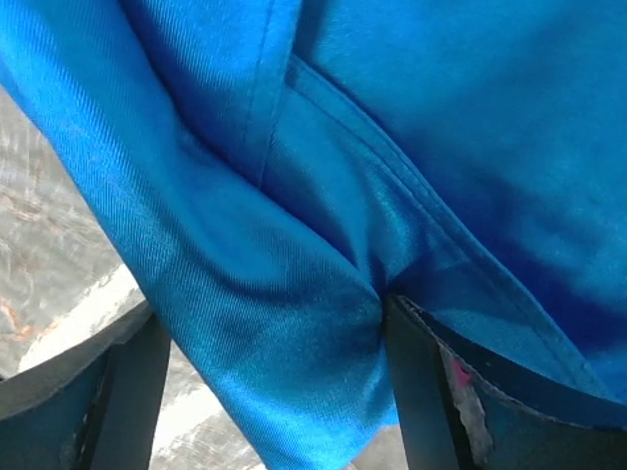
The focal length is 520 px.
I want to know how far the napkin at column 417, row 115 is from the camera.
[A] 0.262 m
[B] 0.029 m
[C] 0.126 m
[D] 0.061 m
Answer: C
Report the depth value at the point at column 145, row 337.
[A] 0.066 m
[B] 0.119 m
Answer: B
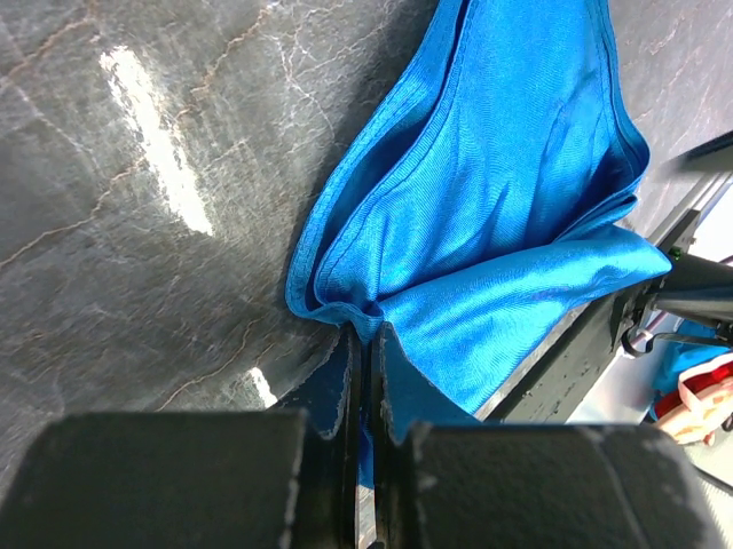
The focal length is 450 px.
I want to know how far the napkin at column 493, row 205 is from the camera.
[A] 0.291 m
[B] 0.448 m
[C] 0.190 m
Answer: C
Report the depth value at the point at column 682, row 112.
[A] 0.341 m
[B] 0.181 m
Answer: A
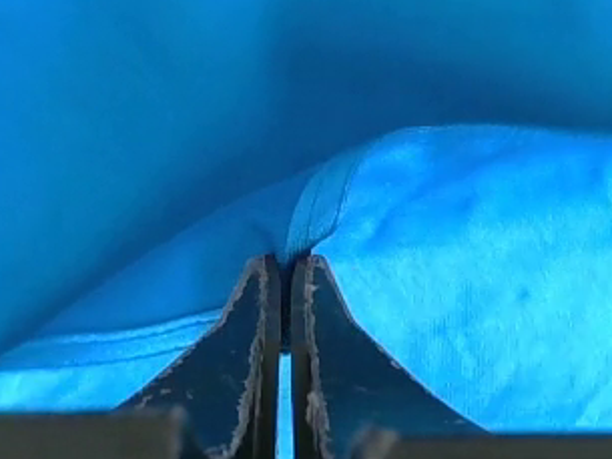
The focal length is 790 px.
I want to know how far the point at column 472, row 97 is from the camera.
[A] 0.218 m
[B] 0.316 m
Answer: A
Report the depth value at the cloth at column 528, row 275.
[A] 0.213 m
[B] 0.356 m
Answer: A
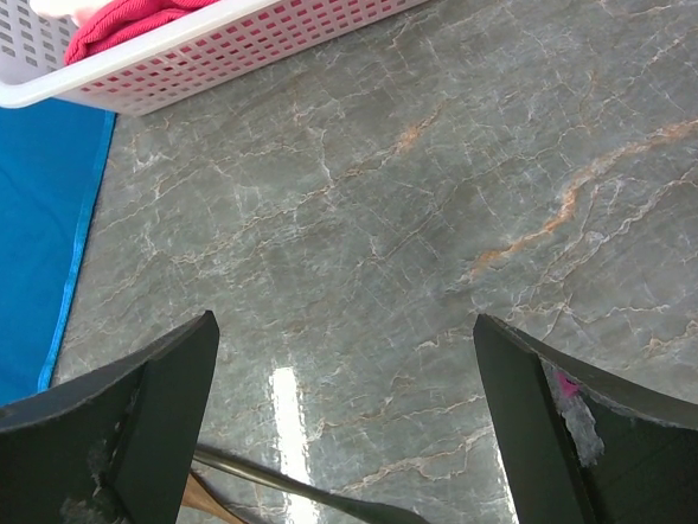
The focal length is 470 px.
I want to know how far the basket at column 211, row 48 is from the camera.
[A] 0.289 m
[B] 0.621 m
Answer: A
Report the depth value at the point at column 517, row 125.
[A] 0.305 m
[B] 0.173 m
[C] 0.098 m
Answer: A
